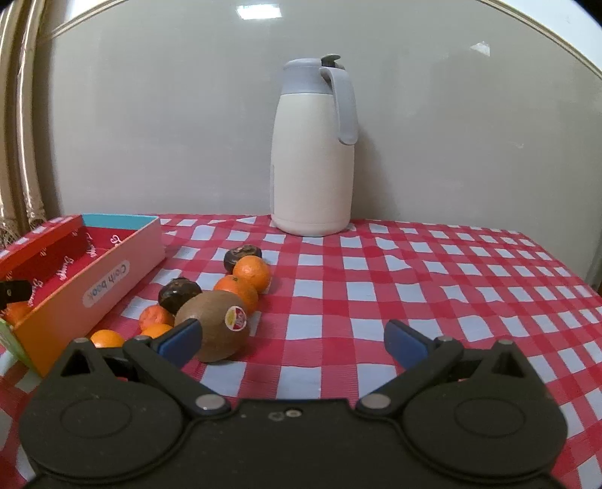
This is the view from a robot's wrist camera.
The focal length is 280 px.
Of the spot at (195,220) and the brown kiwi at (216,325), which has the smaller depth?
Answer:
Going with the brown kiwi at (216,325).
Who is nearer to the camera, the spot at (404,286) or the spot at (513,108)?
Answer:
The spot at (404,286).
Find the distance between the spot at (497,143) and the camera. In m, please.
Answer:
It's about 0.443 m away.
